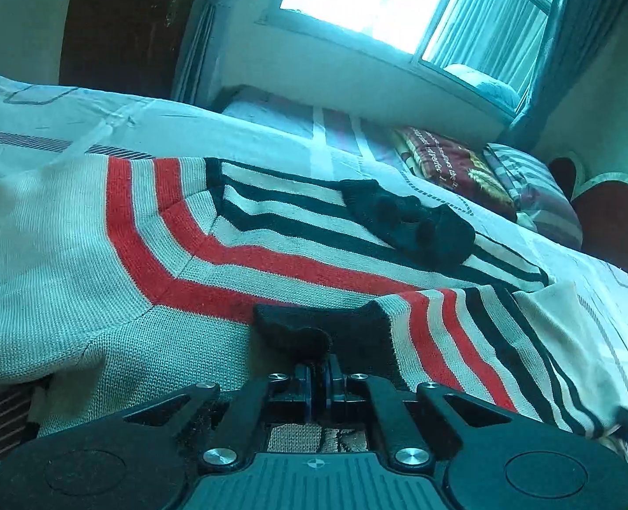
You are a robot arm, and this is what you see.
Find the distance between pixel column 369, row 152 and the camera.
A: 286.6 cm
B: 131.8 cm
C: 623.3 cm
B
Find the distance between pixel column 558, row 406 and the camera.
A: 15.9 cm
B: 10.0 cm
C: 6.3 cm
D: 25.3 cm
A
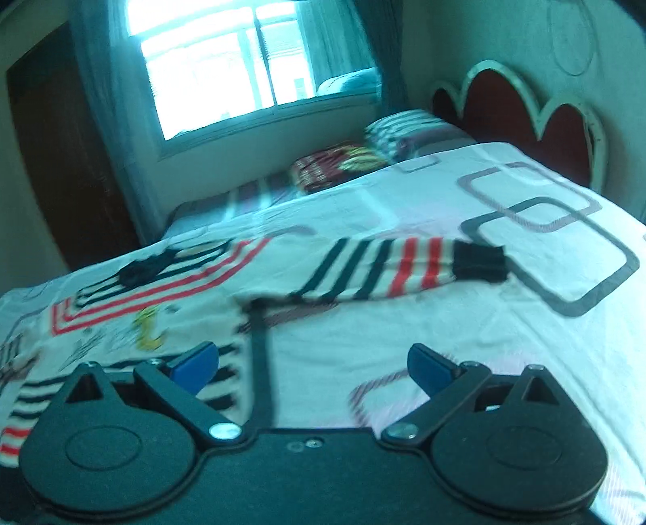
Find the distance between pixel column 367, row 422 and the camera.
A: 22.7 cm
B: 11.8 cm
A
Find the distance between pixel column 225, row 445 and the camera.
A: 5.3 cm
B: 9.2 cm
A
